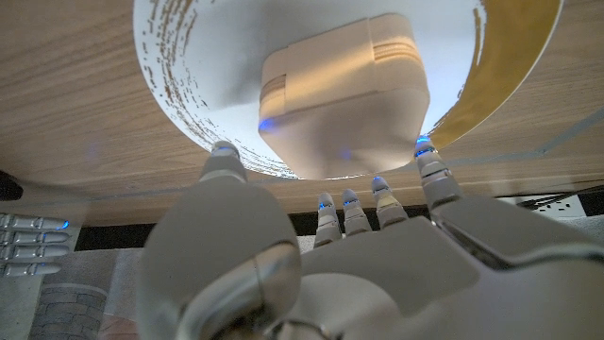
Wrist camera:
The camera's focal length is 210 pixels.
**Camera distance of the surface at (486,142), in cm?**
23.9 centimeters

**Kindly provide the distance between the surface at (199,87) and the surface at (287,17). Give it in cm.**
8.2 centimeters

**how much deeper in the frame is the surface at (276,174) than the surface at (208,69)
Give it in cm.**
13.4 centimeters

